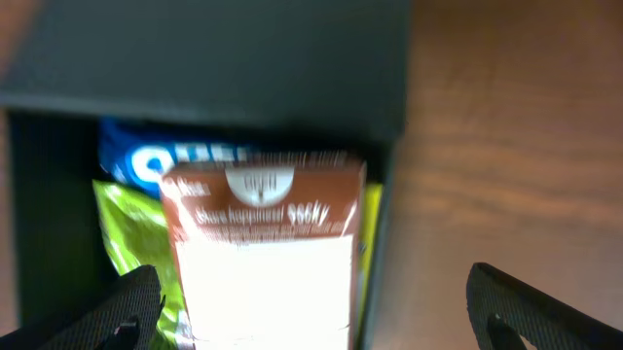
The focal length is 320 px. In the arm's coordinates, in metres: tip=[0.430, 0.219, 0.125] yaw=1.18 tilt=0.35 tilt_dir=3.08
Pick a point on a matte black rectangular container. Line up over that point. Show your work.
Matte black rectangular container: at (275, 72)
Where the gripper would land: (318, 251)
Gap right in the picture ≈ -0.023 m
Gap up in the picture ≈ 0.076 m
Picture right, in the arm's axes = (cos(yaw), sin(yaw)) = (cos(1.18), sin(1.18)) = (0.381, 0.925)
Picture up, in the arm's axes = (-sin(yaw), cos(yaw)) = (-0.925, 0.381)
Move = gap right · picture right + gap up · picture up = -0.023 · (0.381, 0.925) + 0.076 · (-0.925, 0.381) = (-0.079, 0.008) m
Target = tip + move = (0.430, 0.219) + (-0.079, 0.008) = (0.351, 0.227) m
Distance to move = √((-0.079)² + 0.008²) = 0.079 m
Already lined up (within 0.02 m)? 0.079 ≥ 0.02, so no
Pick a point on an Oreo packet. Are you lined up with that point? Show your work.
Oreo packet: at (141, 151)
Where the gripper would land: (318, 251)
Gap right in the picture ≈ -0.117 m
Gap up in the picture ≈ 0.037 m
Picture right, in the arm's axes = (cos(yaw), sin(yaw)) = (cos(1.18), sin(1.18)) = (0.381, 0.925)
Picture up, in the arm's axes = (-sin(yaw), cos(yaw)) = (-0.925, 0.381)
Move = gap right · picture right + gap up · picture up = -0.117 · (0.381, 0.925) + 0.037 · (-0.925, 0.381) = (-0.079, -0.094) m
Target = tip + move = (0.430, 0.219) + (-0.079, -0.094) = (0.351, 0.125) m
Distance to move = √((-0.079)² + (-0.094)²) = 0.123 m
Lined up (within 0.02 m)? 0.123 ≥ 0.02, so no
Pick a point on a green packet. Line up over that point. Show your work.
Green packet: at (134, 233)
Where the gripper would land: (318, 251)
Gap right in the picture ≈ -0.124 m
Gap up in the picture ≈ -0.016 m (measured in the arm's xy plane; from this camera angle, the point appears above the landing spot)
Picture right, in the arm's axes = (cos(yaw), sin(yaw)) = (cos(1.18), sin(1.18)) = (0.381, 0.925)
Picture up, in the arm's axes = (-sin(yaw), cos(yaw)) = (-0.925, 0.381)
Move = gap right · picture right + gap up · picture up = -0.124 · (0.381, 0.925) + (-0.016) · (-0.925, 0.381) = (-0.032, -0.121) m
Target = tip + move = (0.430, 0.219) + (-0.032, -0.121) = (0.398, 0.098) m
Distance to move = √((-0.032)² + (-0.121)²) = 0.125 m
Already lined up (within 0.02 m)? 0.125 ≥ 0.02, so no
